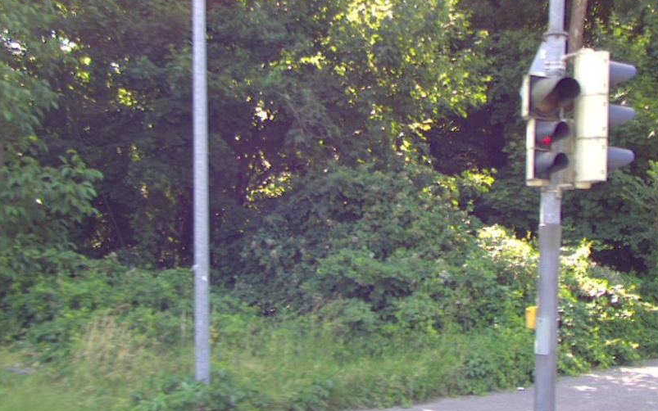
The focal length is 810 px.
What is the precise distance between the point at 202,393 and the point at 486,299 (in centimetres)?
632

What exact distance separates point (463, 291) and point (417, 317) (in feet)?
6.10

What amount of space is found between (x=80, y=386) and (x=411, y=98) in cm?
938

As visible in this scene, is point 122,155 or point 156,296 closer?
point 156,296

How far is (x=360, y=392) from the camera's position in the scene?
30.6ft

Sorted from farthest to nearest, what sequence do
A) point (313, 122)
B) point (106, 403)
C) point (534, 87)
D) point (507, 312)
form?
point (313, 122) > point (507, 312) > point (106, 403) > point (534, 87)

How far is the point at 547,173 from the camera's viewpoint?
7.49 metres

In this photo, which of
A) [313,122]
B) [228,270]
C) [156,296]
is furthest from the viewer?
[228,270]

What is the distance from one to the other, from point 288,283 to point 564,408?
21.0 ft

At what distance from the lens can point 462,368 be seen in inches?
413

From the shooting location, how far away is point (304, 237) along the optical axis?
15575 millimetres

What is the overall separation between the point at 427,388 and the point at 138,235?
8.56 meters

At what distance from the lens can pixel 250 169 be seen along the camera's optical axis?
66.9ft

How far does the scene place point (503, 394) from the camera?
1012cm

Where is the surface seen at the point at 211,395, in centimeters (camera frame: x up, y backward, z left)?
(-183, -797, 117)

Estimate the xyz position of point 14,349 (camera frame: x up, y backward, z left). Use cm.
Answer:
(-196, -1134, 449)

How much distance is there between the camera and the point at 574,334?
483 inches

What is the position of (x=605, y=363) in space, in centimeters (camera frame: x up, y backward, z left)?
(-227, -1208, -410)

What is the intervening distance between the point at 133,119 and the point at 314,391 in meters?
9.80

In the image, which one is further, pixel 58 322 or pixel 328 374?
pixel 58 322

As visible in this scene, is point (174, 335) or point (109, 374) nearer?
point (109, 374)

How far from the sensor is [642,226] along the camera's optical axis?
17.6 meters

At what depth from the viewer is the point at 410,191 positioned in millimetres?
15952
